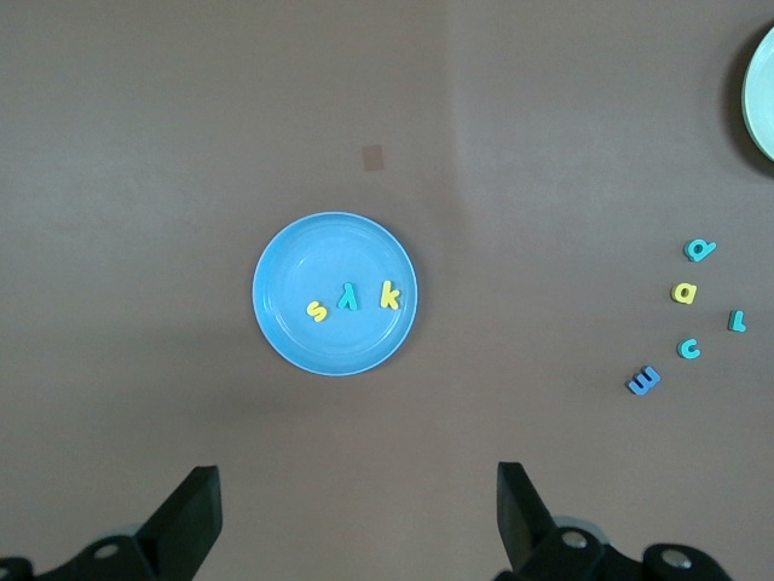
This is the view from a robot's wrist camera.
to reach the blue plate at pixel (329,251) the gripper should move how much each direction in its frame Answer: 6.5 centimeters to the left; 8.0 centimeters up; 41.7 centimeters forward.
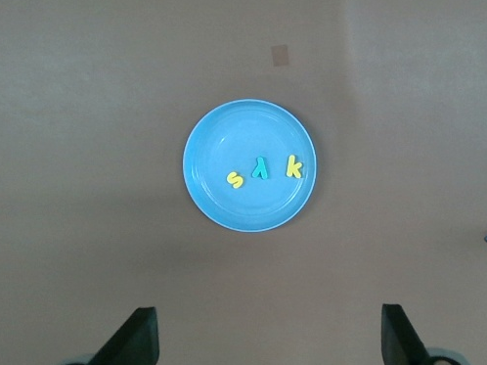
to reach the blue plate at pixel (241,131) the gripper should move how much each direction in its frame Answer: 7.2 centimeters to the left; 8.3 centimeters up; 41.6 centimeters forward.
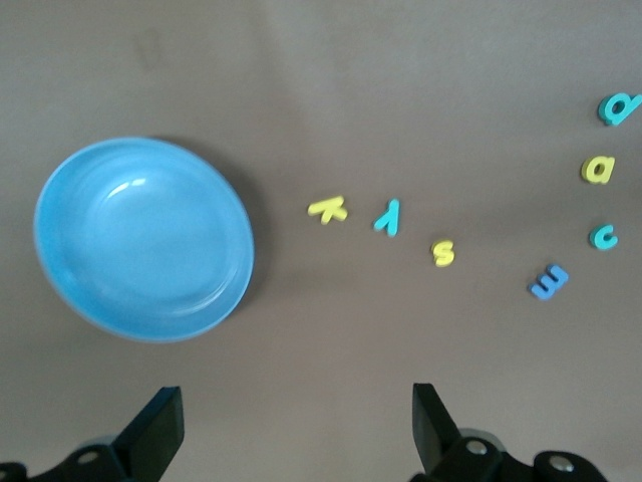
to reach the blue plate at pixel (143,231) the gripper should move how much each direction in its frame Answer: 16.3 centimeters to the left; 5.7 centimeters up; 21.4 centimeters forward.
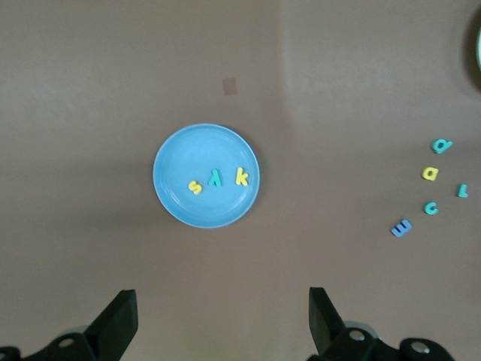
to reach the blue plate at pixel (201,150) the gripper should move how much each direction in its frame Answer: 6.9 centimeters to the left; 9.1 centimeters up; 39.3 centimeters forward.
